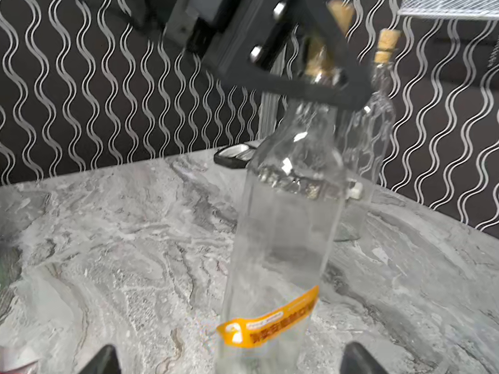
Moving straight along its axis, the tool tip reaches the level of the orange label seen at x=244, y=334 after 81 millimetres.
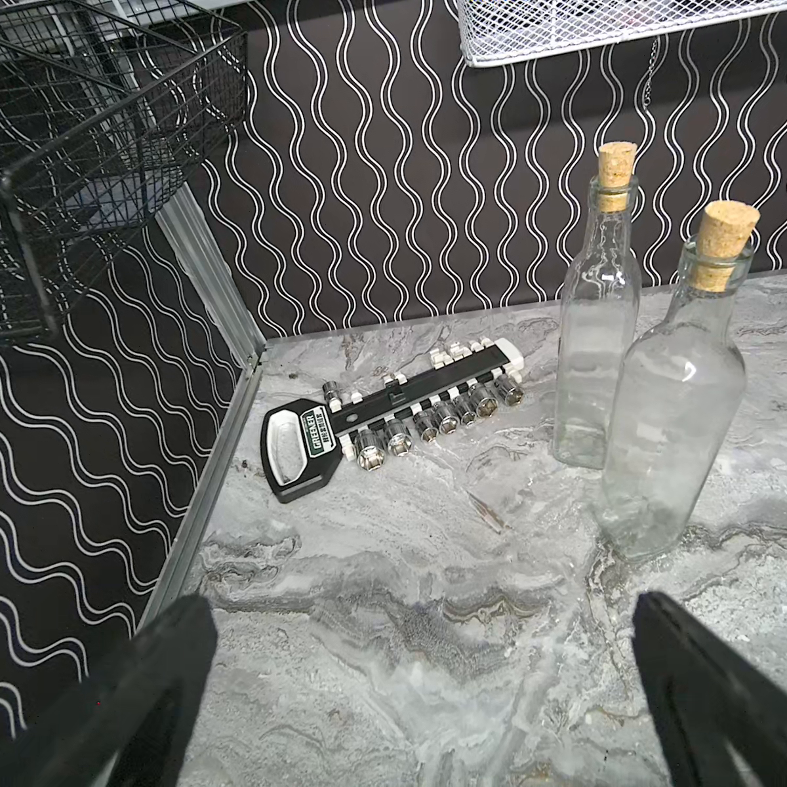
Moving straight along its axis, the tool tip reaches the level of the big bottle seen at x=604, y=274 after 244 millimetres.
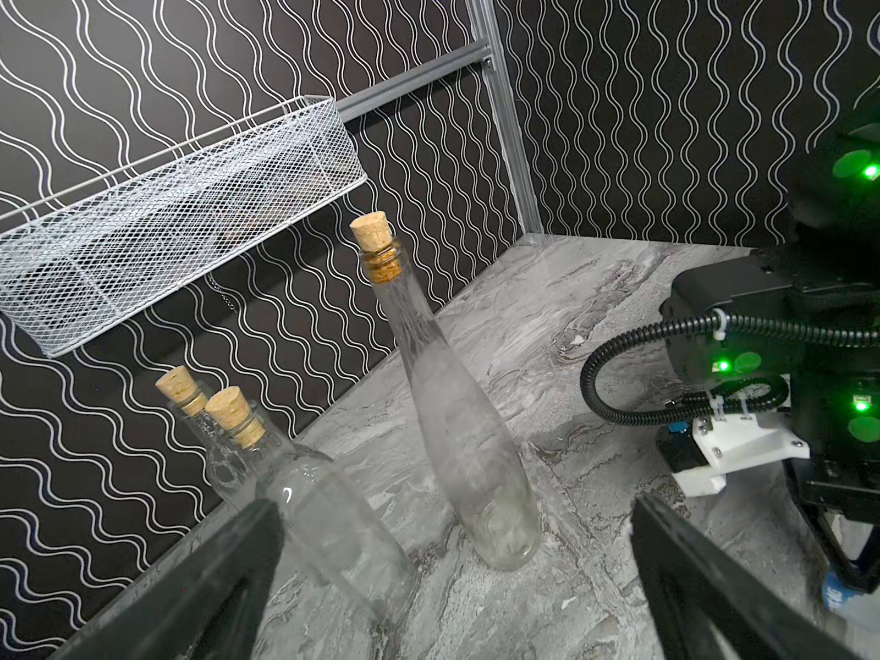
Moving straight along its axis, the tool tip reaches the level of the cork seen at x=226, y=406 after 125 millimetres.
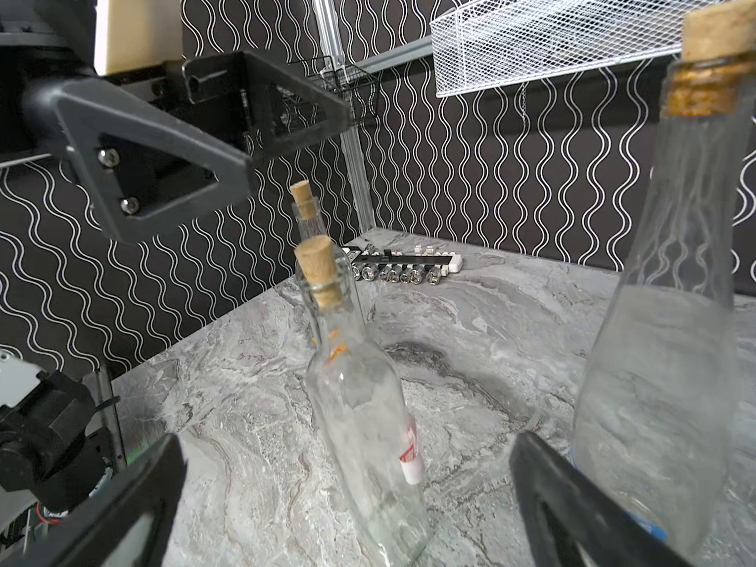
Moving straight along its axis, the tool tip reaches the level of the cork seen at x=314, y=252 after 101 millimetres.
